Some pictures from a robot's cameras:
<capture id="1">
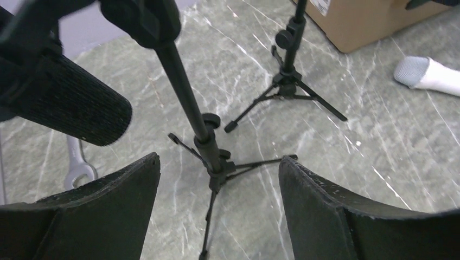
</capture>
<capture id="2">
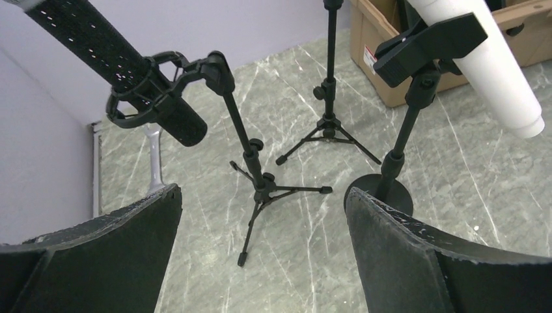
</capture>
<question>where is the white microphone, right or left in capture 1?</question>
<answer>right</answer>
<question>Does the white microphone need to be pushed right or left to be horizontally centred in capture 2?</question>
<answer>left</answer>
